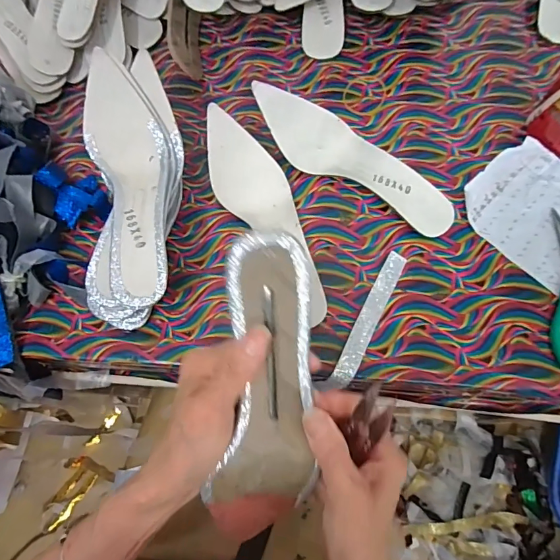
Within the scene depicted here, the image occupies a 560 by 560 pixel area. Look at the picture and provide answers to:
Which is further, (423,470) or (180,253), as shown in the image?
(423,470)

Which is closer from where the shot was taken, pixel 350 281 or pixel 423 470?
pixel 350 281

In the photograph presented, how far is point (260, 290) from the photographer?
263 mm

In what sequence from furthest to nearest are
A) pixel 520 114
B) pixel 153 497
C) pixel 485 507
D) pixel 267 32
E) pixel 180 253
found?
1. pixel 485 507
2. pixel 267 32
3. pixel 520 114
4. pixel 180 253
5. pixel 153 497

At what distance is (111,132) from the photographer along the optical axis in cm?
41.8

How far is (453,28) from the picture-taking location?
568 millimetres

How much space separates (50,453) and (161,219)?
987 millimetres

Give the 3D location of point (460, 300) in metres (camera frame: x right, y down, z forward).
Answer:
(0.188, 0.023, 0.429)

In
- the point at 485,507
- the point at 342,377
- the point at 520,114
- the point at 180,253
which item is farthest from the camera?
the point at 485,507

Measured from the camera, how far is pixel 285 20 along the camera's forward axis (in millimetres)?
580

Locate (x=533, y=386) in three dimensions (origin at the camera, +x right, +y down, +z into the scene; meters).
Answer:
(0.246, 0.105, 0.396)

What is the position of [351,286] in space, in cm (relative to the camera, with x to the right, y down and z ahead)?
(7.6, 0.9, 43.4)

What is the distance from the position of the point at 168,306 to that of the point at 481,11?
569 mm

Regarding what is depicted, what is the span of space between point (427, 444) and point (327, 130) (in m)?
0.849

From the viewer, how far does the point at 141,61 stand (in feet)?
1.386

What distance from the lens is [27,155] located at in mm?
457

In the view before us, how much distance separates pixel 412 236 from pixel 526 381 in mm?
182

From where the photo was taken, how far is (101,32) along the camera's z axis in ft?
1.759

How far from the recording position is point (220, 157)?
1.492 feet

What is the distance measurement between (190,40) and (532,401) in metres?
0.606

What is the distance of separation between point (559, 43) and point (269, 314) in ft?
1.810

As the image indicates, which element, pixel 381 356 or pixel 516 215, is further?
pixel 516 215

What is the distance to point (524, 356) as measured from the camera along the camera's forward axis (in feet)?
1.325
